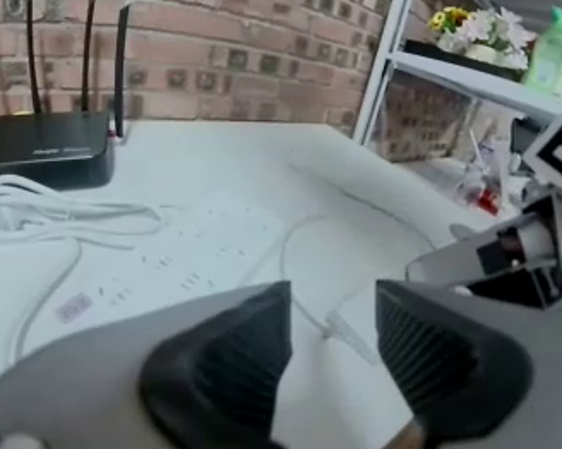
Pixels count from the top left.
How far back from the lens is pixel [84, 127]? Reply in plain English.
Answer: Relative to the camera, pixel [84, 127] sits at a depth of 0.311m.
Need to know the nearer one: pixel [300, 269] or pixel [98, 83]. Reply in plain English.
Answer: Out of pixel [300, 269] and pixel [98, 83], closest to the camera is pixel [300, 269].
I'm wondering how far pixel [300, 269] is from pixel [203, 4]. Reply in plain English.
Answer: The actual distance between pixel [203, 4] and pixel [300, 269] is close to 0.500m.
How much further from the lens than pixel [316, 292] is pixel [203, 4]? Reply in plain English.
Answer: The depth gap between pixel [316, 292] and the farther pixel [203, 4] is 0.125m.
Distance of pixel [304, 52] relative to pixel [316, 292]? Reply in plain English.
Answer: A straight line from pixel [316, 292] to pixel [304, 52] would be 0.553m long.
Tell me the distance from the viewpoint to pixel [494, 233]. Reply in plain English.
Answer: The image puts pixel [494, 233] at a depth of 0.143m.
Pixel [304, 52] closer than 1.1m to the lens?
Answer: yes
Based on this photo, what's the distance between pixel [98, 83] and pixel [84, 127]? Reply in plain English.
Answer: A straight line from pixel [98, 83] to pixel [84, 127] would be 0.160m long.
